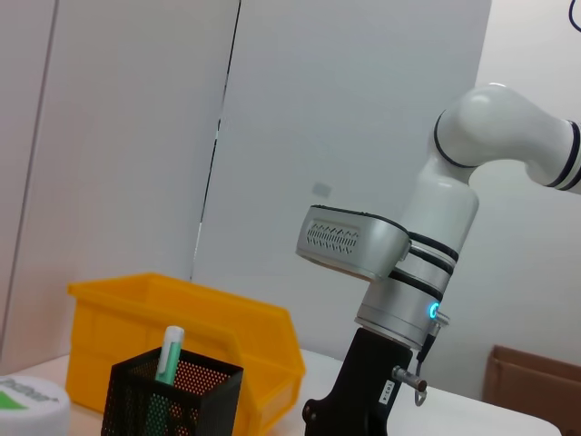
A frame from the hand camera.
depth of the spot at pixel (x=258, y=222): 1.0 m
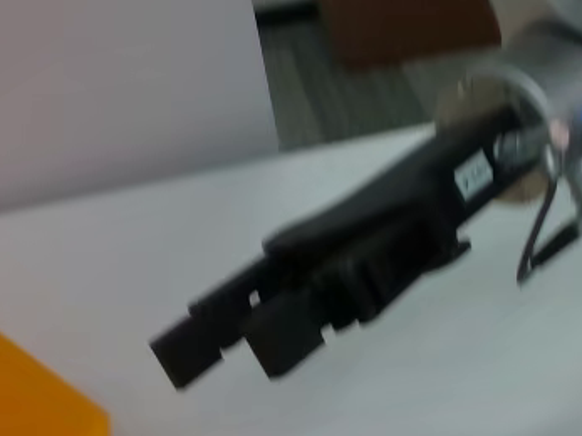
depth of the spot at pixel (x=54, y=153): 0.7 m
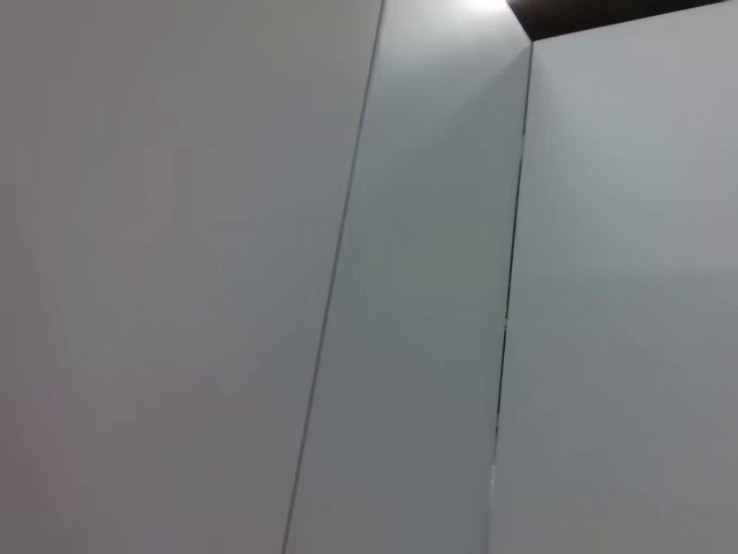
depth of the spot at pixel (x=684, y=407): 0.9 m
